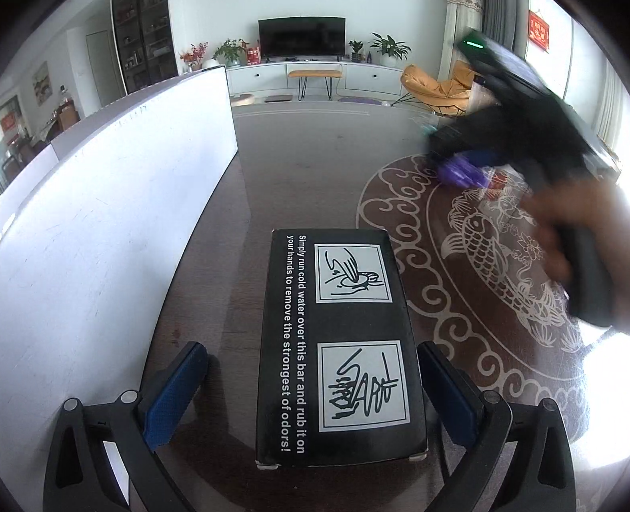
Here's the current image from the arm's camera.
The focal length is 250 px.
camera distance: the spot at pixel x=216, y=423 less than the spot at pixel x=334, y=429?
no
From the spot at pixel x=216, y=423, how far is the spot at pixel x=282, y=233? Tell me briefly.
Looks like 9.8 centimeters.
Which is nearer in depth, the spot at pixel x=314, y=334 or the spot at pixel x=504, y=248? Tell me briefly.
The nearer one is the spot at pixel x=314, y=334.
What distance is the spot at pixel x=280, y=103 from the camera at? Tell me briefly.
37.8 centimeters or so.
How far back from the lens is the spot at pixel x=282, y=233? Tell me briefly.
I'd estimate 11.9 centimeters.
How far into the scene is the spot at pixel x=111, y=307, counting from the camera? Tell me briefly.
8.1 centimeters or so.
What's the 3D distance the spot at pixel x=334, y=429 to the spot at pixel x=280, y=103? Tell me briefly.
Approximately 46.0 centimeters.
